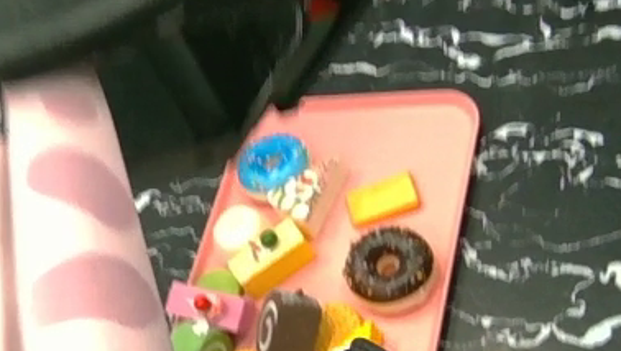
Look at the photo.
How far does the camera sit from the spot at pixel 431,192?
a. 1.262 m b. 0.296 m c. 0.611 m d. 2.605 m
c.
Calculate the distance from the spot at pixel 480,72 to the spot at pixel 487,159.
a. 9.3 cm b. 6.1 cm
a.
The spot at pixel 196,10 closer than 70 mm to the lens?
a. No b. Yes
a.
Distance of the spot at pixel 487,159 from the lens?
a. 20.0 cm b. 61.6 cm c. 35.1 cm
b.
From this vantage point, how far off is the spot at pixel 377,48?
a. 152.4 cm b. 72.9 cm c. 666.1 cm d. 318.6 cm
b.
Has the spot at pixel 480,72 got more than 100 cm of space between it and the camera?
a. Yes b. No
b.
